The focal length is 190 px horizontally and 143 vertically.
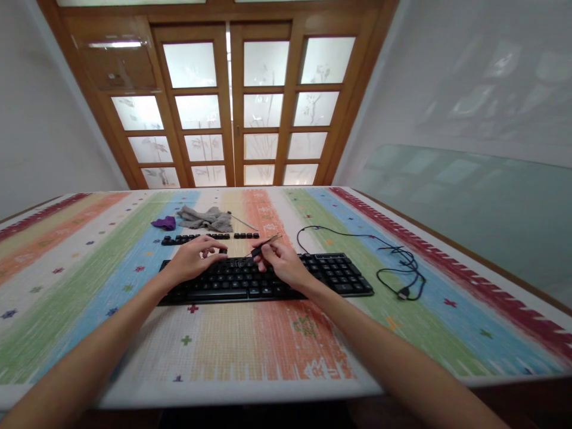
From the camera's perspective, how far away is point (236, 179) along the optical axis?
2347mm

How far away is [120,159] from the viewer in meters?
1.681

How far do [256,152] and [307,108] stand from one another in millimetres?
714

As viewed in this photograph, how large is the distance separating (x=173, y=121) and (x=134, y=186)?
3.673 feet

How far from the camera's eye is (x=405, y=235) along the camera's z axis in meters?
0.669

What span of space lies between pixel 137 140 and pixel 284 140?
1577mm

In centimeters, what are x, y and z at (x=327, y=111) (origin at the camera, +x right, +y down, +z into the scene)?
(38.6, -136.0, 202.0)

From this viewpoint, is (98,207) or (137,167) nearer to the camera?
(98,207)

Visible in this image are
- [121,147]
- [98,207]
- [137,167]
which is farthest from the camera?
[137,167]

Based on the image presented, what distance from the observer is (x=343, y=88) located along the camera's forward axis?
1898 mm

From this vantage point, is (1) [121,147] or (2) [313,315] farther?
(1) [121,147]

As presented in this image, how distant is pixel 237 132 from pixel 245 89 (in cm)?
46.0

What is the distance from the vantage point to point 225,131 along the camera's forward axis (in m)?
1.908

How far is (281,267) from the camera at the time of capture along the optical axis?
318 mm

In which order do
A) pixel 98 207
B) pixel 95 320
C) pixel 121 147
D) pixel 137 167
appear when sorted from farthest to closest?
pixel 137 167
pixel 121 147
pixel 98 207
pixel 95 320

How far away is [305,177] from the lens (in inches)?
98.21

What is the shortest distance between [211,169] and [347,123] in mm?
1577

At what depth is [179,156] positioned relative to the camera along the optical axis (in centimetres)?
189.6

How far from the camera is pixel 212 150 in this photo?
1996 millimetres

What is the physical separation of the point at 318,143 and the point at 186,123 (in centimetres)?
145.4

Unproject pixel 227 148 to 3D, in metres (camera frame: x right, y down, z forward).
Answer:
(-0.646, -0.988, 2.011)

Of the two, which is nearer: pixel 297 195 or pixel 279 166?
pixel 297 195

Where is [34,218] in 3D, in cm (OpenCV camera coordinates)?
(-94.6, 2.1, 48.6)
